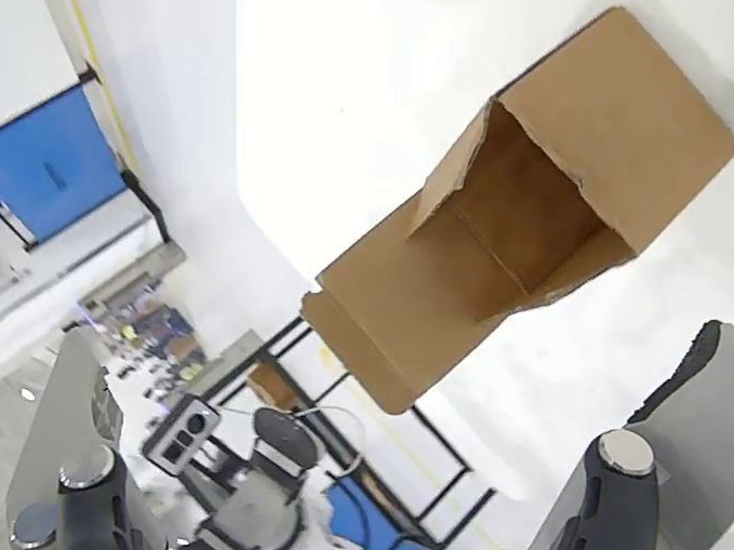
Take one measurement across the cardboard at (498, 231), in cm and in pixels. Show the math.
Actual size: about 19.9 cm
Opposite edges: (343, 363), (683, 75)
Size in the image = sqrt((683 - 343)^2 + (363 - 75)^2) = 446 px
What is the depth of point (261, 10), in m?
0.439
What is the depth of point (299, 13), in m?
0.398
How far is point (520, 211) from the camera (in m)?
0.274
